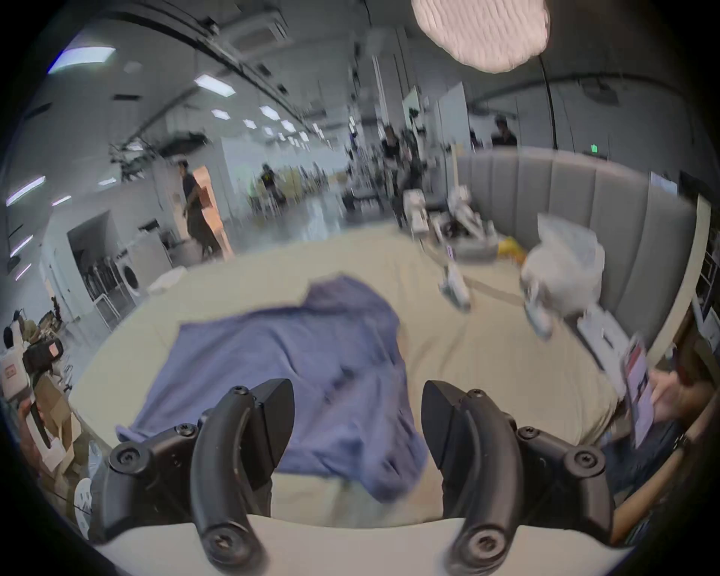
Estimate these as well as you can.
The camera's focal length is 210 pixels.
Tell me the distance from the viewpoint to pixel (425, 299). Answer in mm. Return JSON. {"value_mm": 510}
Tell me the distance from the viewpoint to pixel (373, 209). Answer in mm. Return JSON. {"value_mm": 3451}
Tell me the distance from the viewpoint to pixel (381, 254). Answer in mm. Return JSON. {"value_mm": 771}
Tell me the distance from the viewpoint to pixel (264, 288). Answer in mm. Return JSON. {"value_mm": 691}
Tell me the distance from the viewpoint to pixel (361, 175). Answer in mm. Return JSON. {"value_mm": 3696}
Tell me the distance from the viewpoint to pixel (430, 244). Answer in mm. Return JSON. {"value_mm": 784}
